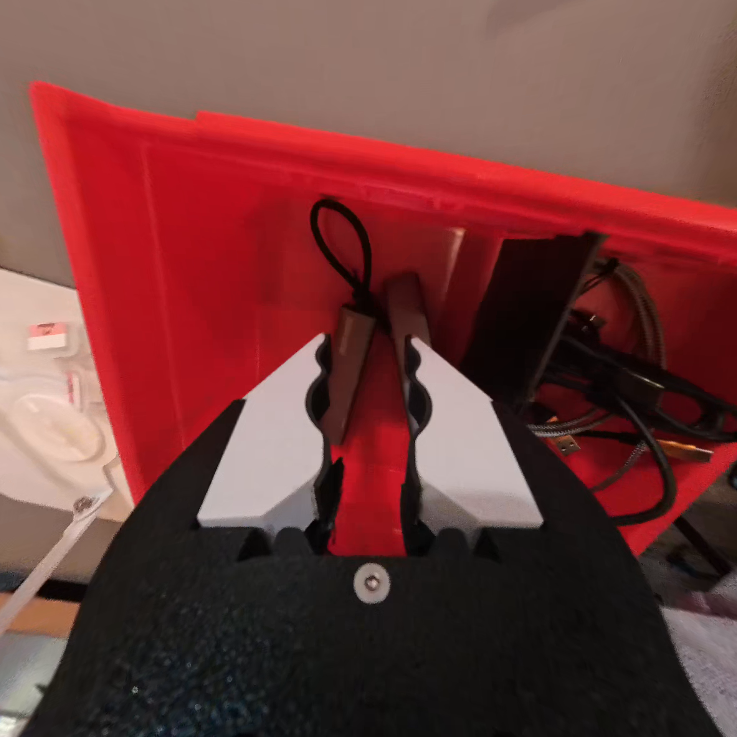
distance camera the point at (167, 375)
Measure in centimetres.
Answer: Close to 12.4 centimetres.
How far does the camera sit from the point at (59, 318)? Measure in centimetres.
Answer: Around 19.8 centimetres.
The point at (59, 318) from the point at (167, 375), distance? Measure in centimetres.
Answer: 14.3 centimetres or so.
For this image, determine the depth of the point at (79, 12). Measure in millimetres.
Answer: Looks like 134 millimetres.
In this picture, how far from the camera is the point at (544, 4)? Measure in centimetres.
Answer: Depth: 12.7 centimetres.
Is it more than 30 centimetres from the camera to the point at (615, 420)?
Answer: No.
